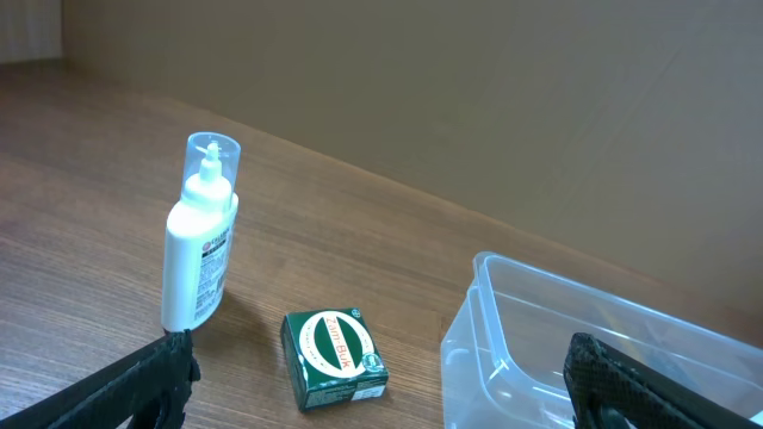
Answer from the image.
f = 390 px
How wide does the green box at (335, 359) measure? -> About 6.4 cm.
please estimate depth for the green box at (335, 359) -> About 26.5 cm.
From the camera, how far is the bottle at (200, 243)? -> About 23.2 cm.
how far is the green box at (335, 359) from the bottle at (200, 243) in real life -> About 11.7 cm.
